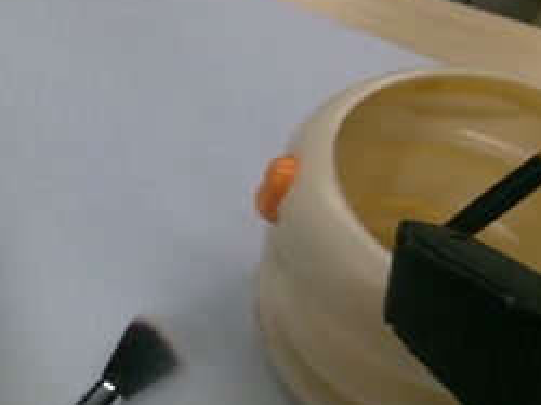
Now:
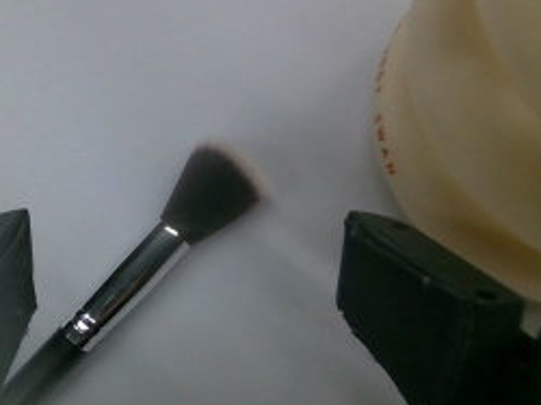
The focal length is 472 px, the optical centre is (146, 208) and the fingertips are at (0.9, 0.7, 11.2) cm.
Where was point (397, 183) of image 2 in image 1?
[273, 353]
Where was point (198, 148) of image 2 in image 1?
[133, 320]
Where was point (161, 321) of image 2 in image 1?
out of view
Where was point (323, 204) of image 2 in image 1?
[226, 373]
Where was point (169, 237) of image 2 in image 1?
[107, 391]
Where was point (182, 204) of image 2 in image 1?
[119, 364]
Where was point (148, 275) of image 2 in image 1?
out of view
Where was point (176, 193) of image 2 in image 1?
[114, 356]
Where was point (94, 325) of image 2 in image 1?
out of view
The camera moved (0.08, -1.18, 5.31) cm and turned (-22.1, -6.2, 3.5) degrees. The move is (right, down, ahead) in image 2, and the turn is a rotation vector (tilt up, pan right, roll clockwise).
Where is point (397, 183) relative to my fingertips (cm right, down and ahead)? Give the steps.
In image 1: (273, 353)
Lens distortion: small
Corrected for the turn = (273, 353) rotated by (22.1, 6.2, -3.5) degrees = (327, 159)
Shift in x = 327 − 397 = -70 px
Pixels from centre = 327 − 146 = 181 px
Depth = (focal length × move right − pixels from centre × move ahead) / shift = (472 × 0.08 − 181 × 5.31) / (-70) = (37.76 − 961.11) / (-70) = -923.35 / (-70) = 13.2 cm
Right of the camera = (x − centre x) × depth / focal length = (397 − 146) × 13.2 / 472 = 7.0 cm
Down from the camera = (y − centre y) × depth / focal length = (183 − 208) × 13.2 / 472 = -0.7 cm
Offset = (right, down, depth) − fingertips = (7.0, -0.7, 13.2) − (0.9, 0.7, 11.2) = (6.1, -1.4, 2.0) cm
Between the fingers? no
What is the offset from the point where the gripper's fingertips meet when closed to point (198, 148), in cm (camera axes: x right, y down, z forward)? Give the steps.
In image 1: (133, 320)
Lens distortion: small, but the parallax is too slight for a reliable depth
Depth ≈ 16.0 cm
Right of the camera = (x − centre x) × depth / focal length = (198 − 146) × 16.0 / 472 = 1.8 cm
Down from the camera = (y − centre y) × depth / focal length = (148 − 208) × 16.0 / 472 = -2.0 cm
Offset = (right, down, depth) − fingertips = (1.8, -2.0, 16.0) − (0.9, 0.7, 11.2) = (0.9, -2.7, 4.8) cm
Between the fingers? no
